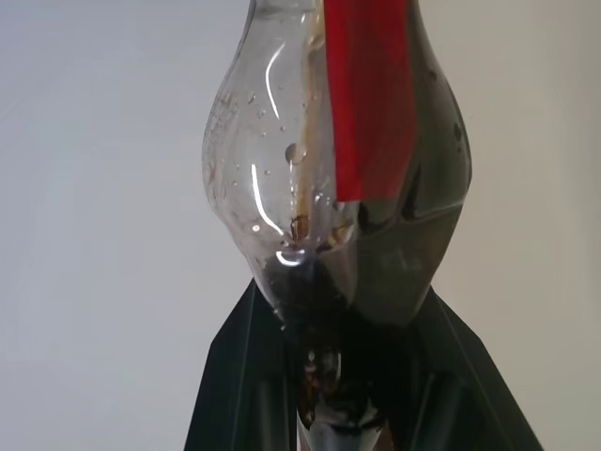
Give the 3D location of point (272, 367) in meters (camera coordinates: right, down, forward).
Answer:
(-0.004, 0.023, 0.060)

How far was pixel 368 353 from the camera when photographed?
65 mm

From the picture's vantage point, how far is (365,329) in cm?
6.3

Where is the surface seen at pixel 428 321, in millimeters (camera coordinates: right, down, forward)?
(23, 17, 67)

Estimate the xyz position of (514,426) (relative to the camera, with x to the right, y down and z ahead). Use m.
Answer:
(0.034, 0.032, 0.058)

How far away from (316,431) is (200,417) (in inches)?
1.04

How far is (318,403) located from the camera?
0.224ft

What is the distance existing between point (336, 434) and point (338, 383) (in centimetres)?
1.4

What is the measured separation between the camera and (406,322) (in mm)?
66

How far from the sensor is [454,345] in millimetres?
64

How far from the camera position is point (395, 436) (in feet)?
0.226

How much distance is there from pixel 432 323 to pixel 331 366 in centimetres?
2.0

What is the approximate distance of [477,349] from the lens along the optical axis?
6.6 centimetres

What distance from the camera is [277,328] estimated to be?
0.066 m

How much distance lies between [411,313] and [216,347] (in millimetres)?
35

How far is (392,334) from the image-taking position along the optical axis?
0.065 m
